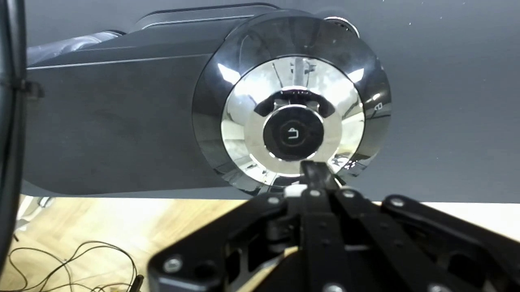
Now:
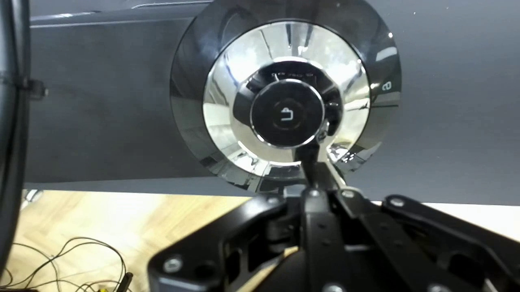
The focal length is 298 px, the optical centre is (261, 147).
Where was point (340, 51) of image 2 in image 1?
[337, 79]
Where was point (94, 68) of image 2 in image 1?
[127, 97]
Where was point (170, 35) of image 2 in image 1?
[192, 68]
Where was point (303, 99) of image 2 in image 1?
[306, 121]
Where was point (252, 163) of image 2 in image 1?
[262, 173]
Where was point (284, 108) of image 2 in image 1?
[290, 128]
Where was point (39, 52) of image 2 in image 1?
[81, 85]
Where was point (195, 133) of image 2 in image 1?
[213, 149]
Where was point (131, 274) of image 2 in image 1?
[141, 276]
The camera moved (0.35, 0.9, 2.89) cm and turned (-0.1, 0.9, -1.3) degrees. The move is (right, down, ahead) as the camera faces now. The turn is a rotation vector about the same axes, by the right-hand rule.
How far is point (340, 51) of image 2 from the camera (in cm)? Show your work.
Match in image 1: (337, 79)
Lens distortion: small
Without the rotation = (337, 79) rotated by (0.1, -0.9, 1.3) degrees = (334, 80)
Parallax in y = 80 − 51 = 29 px
Pixels from centre = 80 − 147 = -67 px
Depth = (focal length × move down − pixels from centre × move ahead) ÷ parallax = (298 × 0.9 − (-67) × 2.89) ÷ 29 = (268.2 − (-193.63)) ÷ 29 = 461.83 ÷ 29 = 15.9 cm
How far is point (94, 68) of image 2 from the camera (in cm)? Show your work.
Match in image 1: (127, 97)
Lens distortion: small
Without the rotation = (127, 97) rotated by (0.1, -0.9, 1.3) degrees = (122, 93)
Parallax in x = 122 − 94 = 28 px
Pixels from centre = 122 − 261 = -139 px
Depth = (focal length × move right − pixels from centre × move ahead) ÷ parallax = (298 × 0.35 − (-139) × 2.89) ÷ 28 = (104.3 − (-401.71)) ÷ 28 = 506.01 ÷ 28 = 18.1 cm
